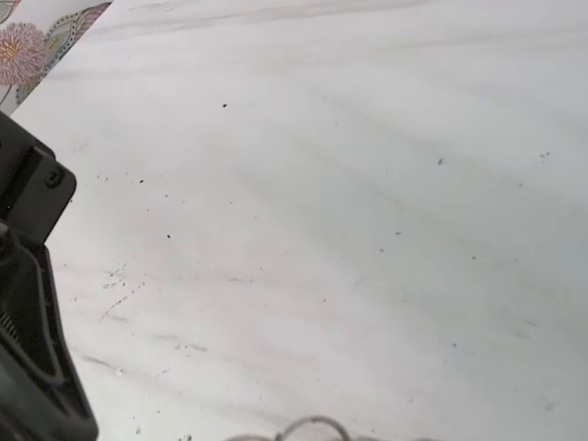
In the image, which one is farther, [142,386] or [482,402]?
[142,386]

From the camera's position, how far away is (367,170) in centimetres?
39.3

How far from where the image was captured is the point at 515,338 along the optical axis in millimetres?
316

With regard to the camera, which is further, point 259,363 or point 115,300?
point 115,300

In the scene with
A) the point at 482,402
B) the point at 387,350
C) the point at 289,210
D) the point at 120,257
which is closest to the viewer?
the point at 482,402

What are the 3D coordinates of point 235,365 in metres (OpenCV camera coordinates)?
(-0.039, 0.089, 0.349)

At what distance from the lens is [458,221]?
1.165ft

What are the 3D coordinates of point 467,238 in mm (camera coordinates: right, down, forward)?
(90, 9, 348)

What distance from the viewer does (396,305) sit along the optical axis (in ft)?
1.11

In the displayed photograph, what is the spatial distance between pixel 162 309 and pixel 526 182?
23.7cm

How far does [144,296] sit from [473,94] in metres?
0.26

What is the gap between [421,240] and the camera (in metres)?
0.36

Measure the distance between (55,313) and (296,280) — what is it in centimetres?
24.3

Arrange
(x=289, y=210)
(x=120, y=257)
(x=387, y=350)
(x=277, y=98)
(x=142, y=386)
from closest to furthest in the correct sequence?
1. (x=387, y=350)
2. (x=142, y=386)
3. (x=289, y=210)
4. (x=120, y=257)
5. (x=277, y=98)

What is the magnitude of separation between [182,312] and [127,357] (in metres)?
0.05

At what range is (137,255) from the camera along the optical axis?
422 mm

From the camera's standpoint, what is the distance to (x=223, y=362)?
13.88 inches

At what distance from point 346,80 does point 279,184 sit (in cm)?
9.5

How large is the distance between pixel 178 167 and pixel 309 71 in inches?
5.19

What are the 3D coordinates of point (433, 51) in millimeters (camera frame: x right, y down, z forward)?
(91, -114, 423)

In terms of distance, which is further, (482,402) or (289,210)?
(289,210)

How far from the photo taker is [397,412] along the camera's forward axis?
0.31 m

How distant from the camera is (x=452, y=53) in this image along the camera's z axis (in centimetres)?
41.7
